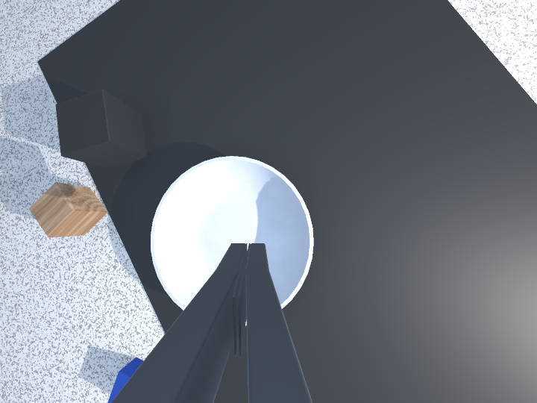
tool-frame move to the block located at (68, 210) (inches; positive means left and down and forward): 7, 0, 4
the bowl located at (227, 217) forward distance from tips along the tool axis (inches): 4
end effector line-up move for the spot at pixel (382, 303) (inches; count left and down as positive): -4, 3
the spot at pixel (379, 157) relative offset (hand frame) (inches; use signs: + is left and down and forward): -4, -2, 4
